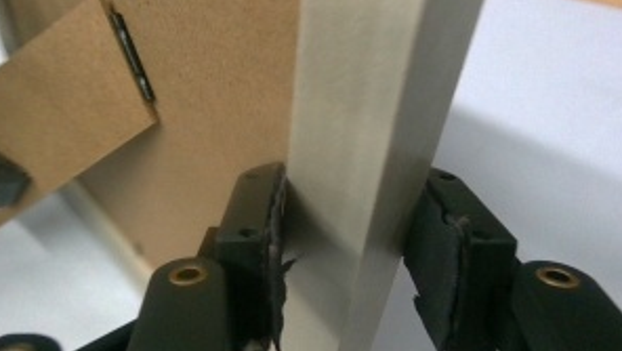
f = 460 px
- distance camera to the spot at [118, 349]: 6.3 cm
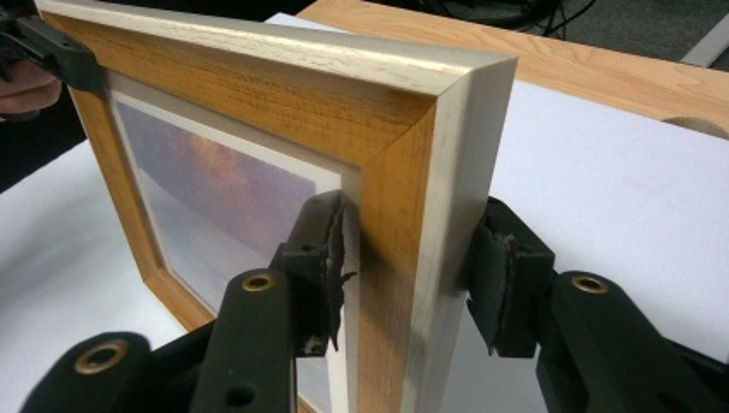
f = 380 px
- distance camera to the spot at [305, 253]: 7.1 cm
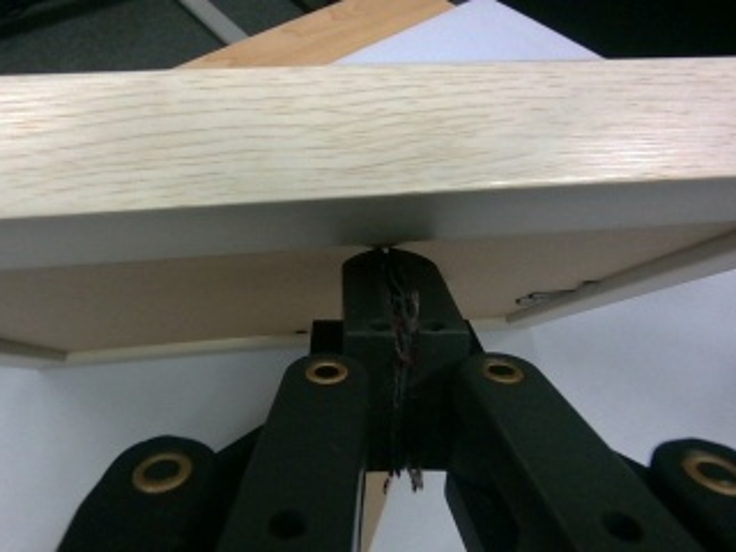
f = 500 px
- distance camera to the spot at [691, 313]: 28.9 cm
